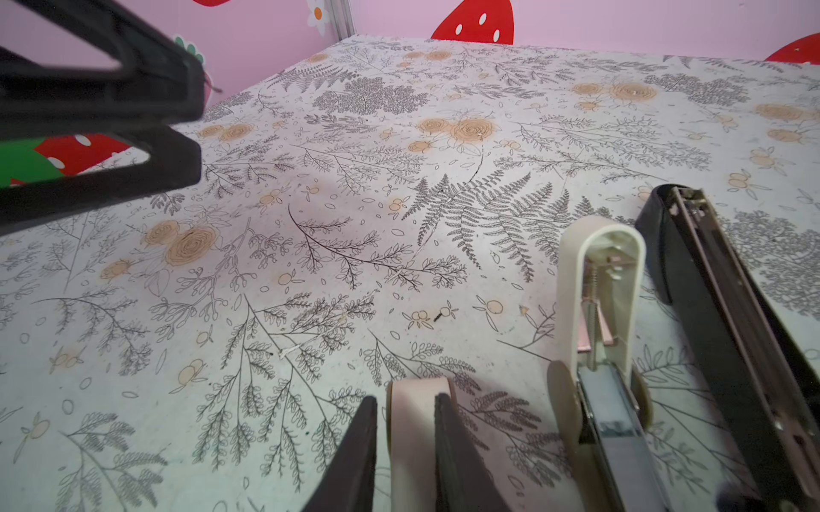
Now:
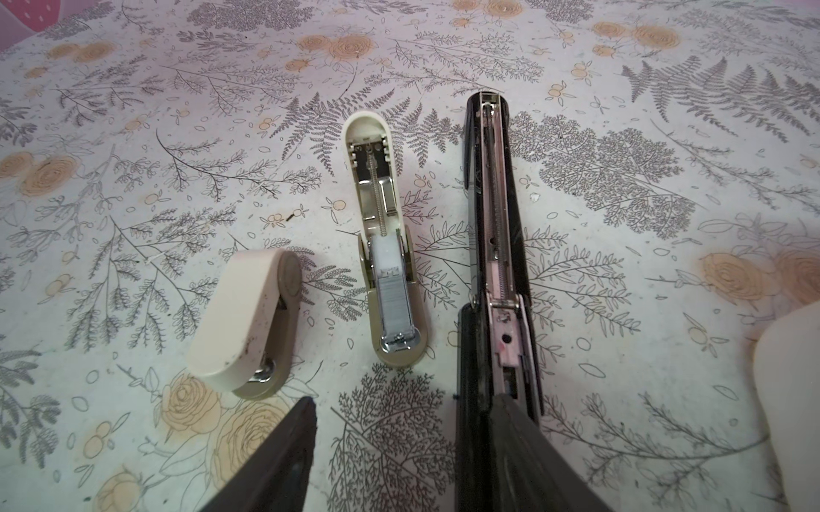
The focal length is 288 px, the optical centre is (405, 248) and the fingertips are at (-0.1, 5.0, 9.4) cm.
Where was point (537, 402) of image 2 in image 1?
out of view
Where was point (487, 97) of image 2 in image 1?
[680, 191]
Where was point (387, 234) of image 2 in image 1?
[597, 367]
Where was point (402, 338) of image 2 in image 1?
out of view
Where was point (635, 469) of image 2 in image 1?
out of view
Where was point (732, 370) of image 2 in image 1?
out of view
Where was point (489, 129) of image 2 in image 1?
[702, 232]
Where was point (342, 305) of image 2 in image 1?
[528, 457]
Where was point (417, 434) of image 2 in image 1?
out of view
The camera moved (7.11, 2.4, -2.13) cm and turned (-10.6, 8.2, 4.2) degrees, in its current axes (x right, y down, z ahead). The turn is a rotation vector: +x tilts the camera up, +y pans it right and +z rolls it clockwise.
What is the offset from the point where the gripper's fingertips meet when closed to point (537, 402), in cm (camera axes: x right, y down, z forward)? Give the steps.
Match in image 1: out of view, so can't triangulate
Depth by eye: about 10.5 cm
Right of the camera: about 4.8 cm
Down from the camera: about 5.3 cm
From the fingertips = (right, down, depth) - fingertips = (4.8, 5.3, 10.5) - (-0.1, 5.0, 9.4) = (4.9, 0.3, 1.1) cm
Would closing now pinch that exact spot? maybe
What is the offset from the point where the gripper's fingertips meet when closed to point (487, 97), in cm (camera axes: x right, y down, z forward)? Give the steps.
Match in image 1: (680, 191)
Lens distortion: small
With the camera's turn undone = (680, 191) rotated by (10.6, -8.2, -4.2) degrees = (617, 125)
Shift in x = 617 - 487 = 130 px
Pixels from centre = 617 - 405 = 212 px
Depth = (focal length * move right - pixels from centre * move ahead) / shift = (288 * 7.11 - 212 * (-2.13)) / 130 = (2047.68 - (-451.56)) / 130 = 2499.24 / 130 = 19.2 cm
Right of the camera: about 5.5 cm
Down from the camera: about -9.5 cm
From the fingertips = (right, down, depth) - fingertips = (5.5, -9.5, 19.2) - (-0.1, 5.0, 9.4) = (5.6, -14.5, 9.8) cm
Would closing now pinch that exact spot? no
